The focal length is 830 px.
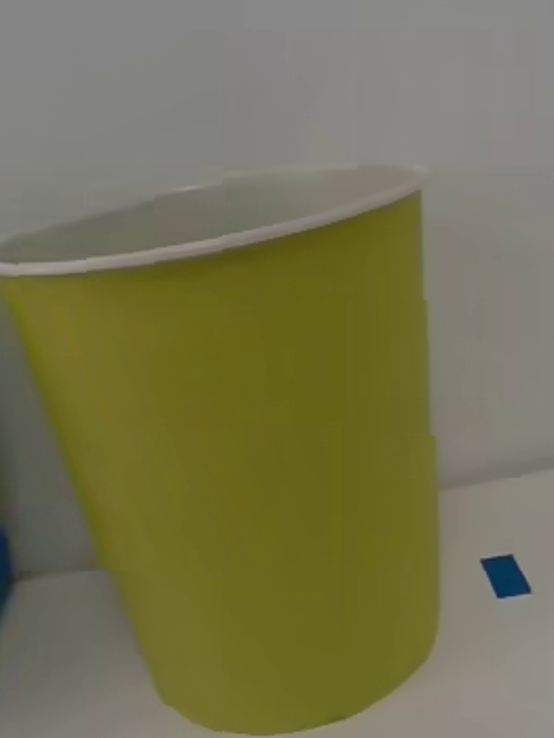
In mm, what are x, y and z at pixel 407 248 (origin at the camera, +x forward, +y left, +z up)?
(347, -55, 51)

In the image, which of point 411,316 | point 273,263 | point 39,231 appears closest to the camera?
point 273,263

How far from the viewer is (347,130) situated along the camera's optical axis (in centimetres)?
48.0

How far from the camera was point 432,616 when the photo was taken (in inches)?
16.66

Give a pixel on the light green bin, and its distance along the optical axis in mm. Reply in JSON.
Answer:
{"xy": [244, 451], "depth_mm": 332}

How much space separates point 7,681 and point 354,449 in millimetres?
251

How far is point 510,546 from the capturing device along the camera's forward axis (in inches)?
19.25

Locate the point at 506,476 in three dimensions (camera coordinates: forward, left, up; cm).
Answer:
(56.9, -15.8, -7.3)

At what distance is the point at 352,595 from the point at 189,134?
270 millimetres

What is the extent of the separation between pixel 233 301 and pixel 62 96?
23.0cm

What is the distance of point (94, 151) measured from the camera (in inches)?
18.72

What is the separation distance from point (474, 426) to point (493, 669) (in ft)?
0.623

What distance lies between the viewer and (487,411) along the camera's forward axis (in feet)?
1.813

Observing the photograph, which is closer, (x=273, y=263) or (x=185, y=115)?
(x=273, y=263)

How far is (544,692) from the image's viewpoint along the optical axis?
0.379 meters

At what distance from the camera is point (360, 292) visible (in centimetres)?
32.8

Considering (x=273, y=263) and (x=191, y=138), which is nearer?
(x=273, y=263)

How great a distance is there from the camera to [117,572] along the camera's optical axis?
0.393 metres
